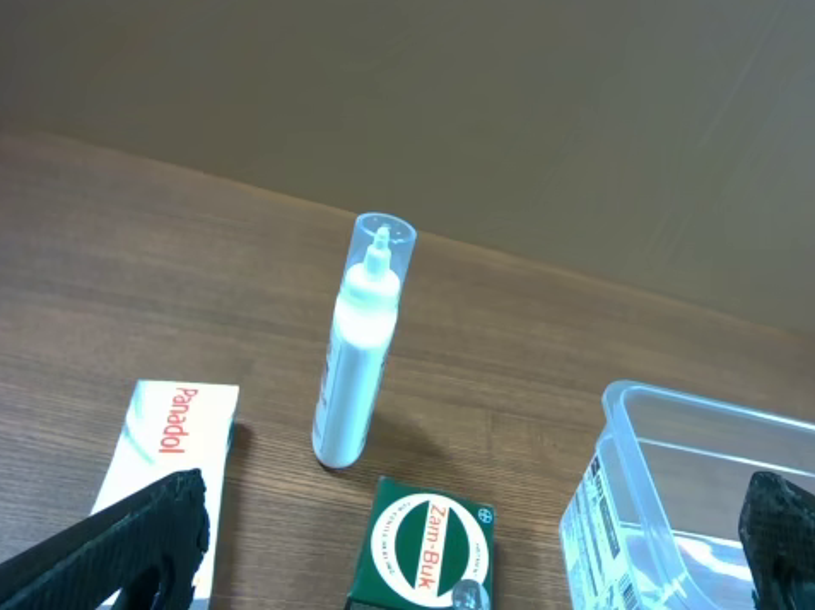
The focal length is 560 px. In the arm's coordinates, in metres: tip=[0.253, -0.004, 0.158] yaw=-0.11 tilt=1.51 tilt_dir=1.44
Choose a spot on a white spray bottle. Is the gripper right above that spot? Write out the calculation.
White spray bottle: at (357, 344)
Going straight down, the gripper lands: below the image
Error right in the image ≈ -0.032 m
Error up in the image ≈ 0.153 m
Image right, in the arm's axes = (cos(yaw), sin(yaw)) = (cos(-0.11), sin(-0.11)) = (0.994, -0.110)
Image up, in the arm's axes = (-sin(yaw), cos(yaw)) = (0.110, 0.994)
Move = error right * image right + error up * image up = -0.032 * (0.994, -0.110) + 0.153 * (0.110, 0.994) = (-0.015, 0.156) m
Target = tip + move = (0.253, -0.004) + (-0.015, 0.156) = (0.238, 0.152) m
Distance to move = sqrt((-0.015)^2 + 0.156^2) = 0.157 m
Lined up (within 0.02 m)? 0.157 >= 0.02, so no
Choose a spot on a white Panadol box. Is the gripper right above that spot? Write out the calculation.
White Panadol box: at (161, 448)
Going straight down, the gripper lands: below the image
Error right in the image ≈ -0.105 m
Error up in the image ≈ 0.118 m
Image right, in the arm's axes = (cos(yaw), sin(yaw)) = (cos(-0.11), sin(-0.11)) = (0.994, -0.110)
Image up, in the arm's axes = (-sin(yaw), cos(yaw)) = (0.110, 0.994)
Move = error right * image right + error up * image up = -0.105 * (0.994, -0.110) + 0.118 * (0.110, 0.994) = (-0.091, 0.129) m
Target = tip + move = (0.253, -0.004) + (-0.091, 0.129) = (0.162, 0.125) m
Distance to move = sqrt((-0.091)^2 + 0.129^2) = 0.158 m
Lined up (within 0.02 m)? 0.158 >= 0.02, so no
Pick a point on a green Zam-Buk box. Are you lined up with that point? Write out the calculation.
Green Zam-Buk box: at (428, 545)
Going straight down, the gripper lands: below the image
Error right in the image ≈ 0.022 m
Error up in the image ≈ 0.099 m
Image right, in the arm's axes = (cos(yaw), sin(yaw)) = (cos(-0.11), sin(-0.11)) = (0.994, -0.110)
Image up, in the arm's axes = (-sin(yaw), cos(yaw)) = (0.110, 0.994)
Move = error right * image right + error up * image up = 0.022 * (0.994, -0.110) + 0.099 * (0.110, 0.994) = (0.033, 0.096) m
Target = tip + move = (0.253, -0.004) + (0.033, 0.096) = (0.286, 0.092) m
Distance to move = sqrt(0.033^2 + 0.096^2) = 0.102 m
Lined up (within 0.02 m)? 0.102 >= 0.02, so no
